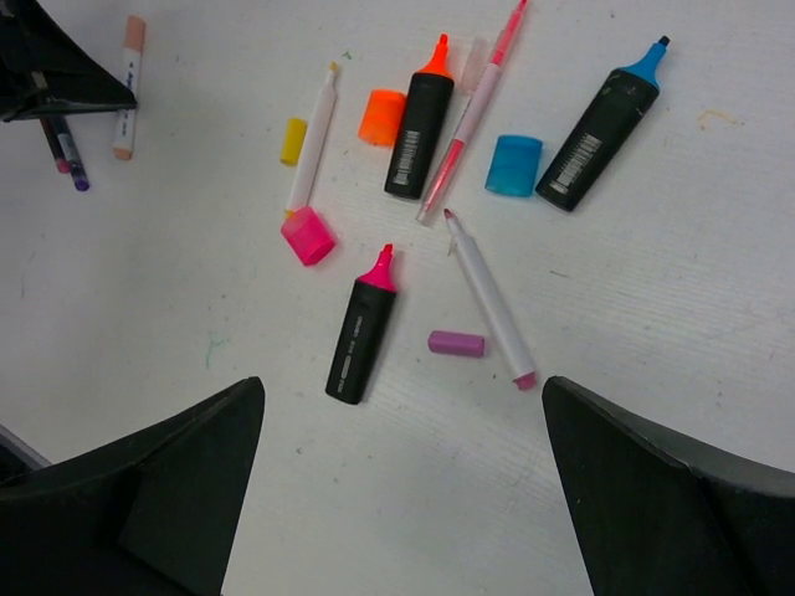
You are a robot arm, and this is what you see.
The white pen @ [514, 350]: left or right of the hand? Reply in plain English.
With the gripper as reference, the white pen @ [514, 350] sits to the right.
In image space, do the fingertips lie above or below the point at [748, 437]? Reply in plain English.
The fingertips appear above the point at [748, 437] in the photo.
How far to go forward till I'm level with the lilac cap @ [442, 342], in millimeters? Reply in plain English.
The remaining forward travel before the fingers are even with the lilac cap @ [442, 342] is 80mm.
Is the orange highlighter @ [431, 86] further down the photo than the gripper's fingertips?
No.
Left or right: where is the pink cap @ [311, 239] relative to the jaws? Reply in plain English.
To center on the pink cap @ [311, 239], the arm must translate left.
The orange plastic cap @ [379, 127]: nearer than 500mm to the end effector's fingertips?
Yes.
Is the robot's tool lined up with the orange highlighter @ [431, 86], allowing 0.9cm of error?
No.
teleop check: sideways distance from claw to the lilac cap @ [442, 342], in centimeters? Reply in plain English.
Measured sideways from the fingers, the position of the lilac cap @ [442, 342] is 2.1cm to the right.
